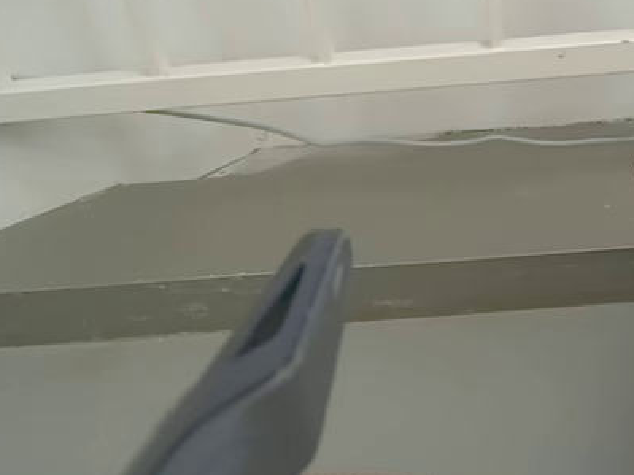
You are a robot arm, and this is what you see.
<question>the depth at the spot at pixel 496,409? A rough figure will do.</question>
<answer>731 millimetres</answer>
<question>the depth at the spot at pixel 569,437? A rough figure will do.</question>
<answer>683 millimetres</answer>
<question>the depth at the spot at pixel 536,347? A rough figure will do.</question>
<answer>787 millimetres</answer>
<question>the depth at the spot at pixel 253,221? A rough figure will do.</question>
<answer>989 millimetres</answer>
